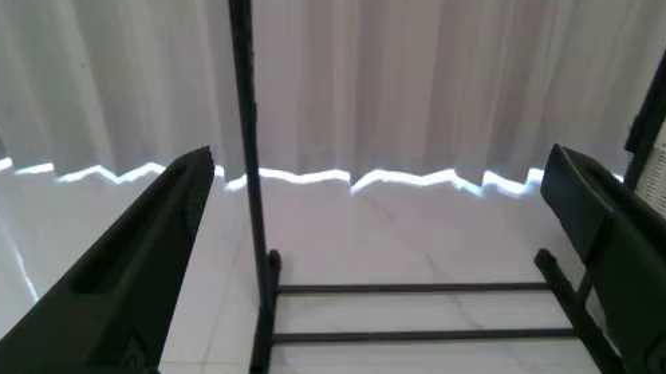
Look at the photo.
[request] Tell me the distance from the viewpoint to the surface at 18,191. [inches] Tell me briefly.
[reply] In this image, the depth of the surface at 18,191 is roughly 53.3 inches.
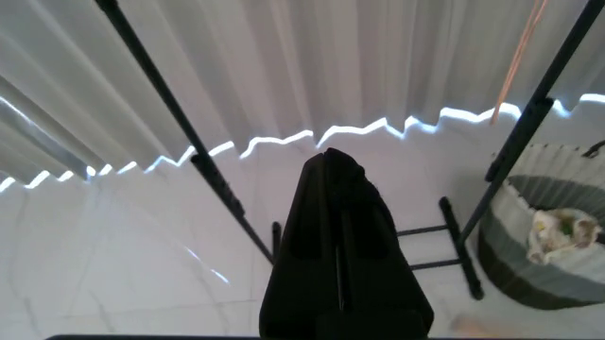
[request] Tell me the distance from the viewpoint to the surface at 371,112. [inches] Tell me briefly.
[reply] In this image, the depth of the surface at 371,112 is roughly 56.9 inches.
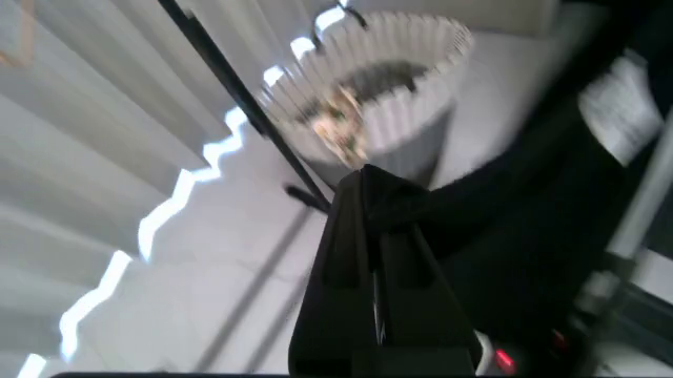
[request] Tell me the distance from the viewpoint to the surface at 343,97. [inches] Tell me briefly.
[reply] In this image, the depth of the surface at 343,97 is roughly 24.8 inches.
